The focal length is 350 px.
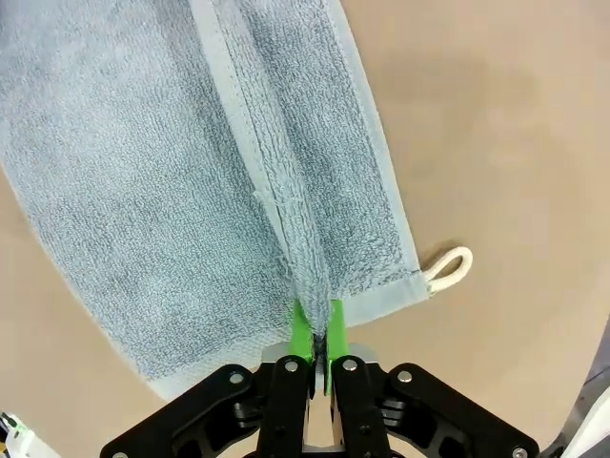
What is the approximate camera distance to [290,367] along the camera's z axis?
100 mm

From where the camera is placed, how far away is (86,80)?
0.12 m

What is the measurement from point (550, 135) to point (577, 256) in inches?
3.84

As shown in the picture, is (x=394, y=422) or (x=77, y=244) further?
(x=77, y=244)

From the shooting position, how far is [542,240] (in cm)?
18.1

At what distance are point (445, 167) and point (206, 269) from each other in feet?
0.42

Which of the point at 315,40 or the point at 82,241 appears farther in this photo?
the point at 82,241

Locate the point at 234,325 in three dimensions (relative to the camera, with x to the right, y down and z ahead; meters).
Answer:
(-0.038, 0.049, 0.176)

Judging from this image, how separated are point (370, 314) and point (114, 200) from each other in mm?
147

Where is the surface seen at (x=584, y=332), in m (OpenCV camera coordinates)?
(0.253, 0.090, 0.233)

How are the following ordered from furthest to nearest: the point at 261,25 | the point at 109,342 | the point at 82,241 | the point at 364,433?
the point at 109,342, the point at 82,241, the point at 261,25, the point at 364,433

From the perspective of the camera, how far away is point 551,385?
26.0 centimetres

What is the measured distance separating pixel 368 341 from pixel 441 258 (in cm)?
6.6

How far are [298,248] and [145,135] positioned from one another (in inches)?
3.29

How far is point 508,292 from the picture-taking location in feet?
0.64

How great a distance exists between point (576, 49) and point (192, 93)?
0.668 ft

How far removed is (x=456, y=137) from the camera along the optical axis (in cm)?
15.0

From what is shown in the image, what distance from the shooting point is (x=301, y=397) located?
0.288 ft

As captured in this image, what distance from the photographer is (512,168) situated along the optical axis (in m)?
0.16

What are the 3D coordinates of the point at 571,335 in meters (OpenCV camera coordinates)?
(0.231, 0.089, 0.229)

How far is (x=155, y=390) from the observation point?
19.8cm

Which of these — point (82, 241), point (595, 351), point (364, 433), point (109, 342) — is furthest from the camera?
point (595, 351)
